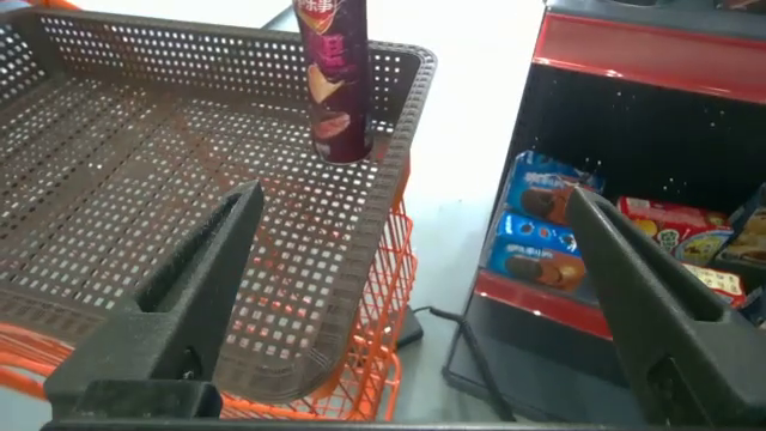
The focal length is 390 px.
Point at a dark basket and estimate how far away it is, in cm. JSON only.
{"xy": [152, 105], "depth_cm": 46.9}
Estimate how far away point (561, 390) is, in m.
0.92
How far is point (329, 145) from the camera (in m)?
0.37
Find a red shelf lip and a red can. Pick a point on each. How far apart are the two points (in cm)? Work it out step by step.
Red shelf lip: pixel (674, 59), depth ≈ 30.1 cm
Red can: pixel (330, 18), depth ≈ 28.8 cm
Gap in the image plane ≈ 26.6 cm
Depth gap = 30.1 - 28.8 = 1.3 cm
Straight-line distance = √(gap in the image plane² + depth gap²) = √(26.6² + 1.3²) = 26.6 cm
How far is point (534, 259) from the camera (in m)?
0.57
